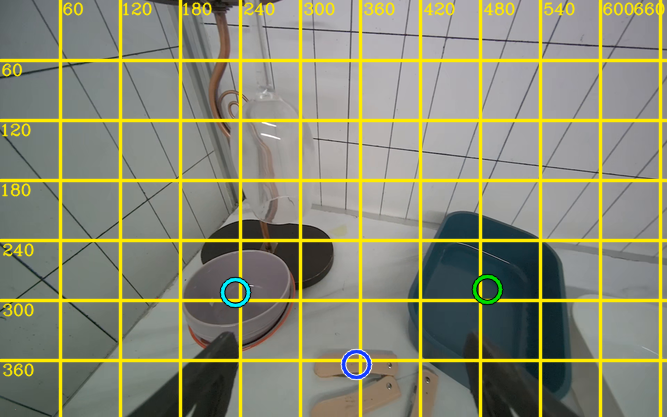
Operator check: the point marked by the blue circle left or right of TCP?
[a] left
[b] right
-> [b]
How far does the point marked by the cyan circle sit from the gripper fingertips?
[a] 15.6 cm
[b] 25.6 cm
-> [b]
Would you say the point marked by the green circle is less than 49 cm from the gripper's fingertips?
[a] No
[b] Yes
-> [b]
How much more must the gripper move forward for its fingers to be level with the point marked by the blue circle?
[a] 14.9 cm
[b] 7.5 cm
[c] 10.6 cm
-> [c]
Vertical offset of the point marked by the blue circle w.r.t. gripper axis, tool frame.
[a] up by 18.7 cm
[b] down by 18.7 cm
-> [b]
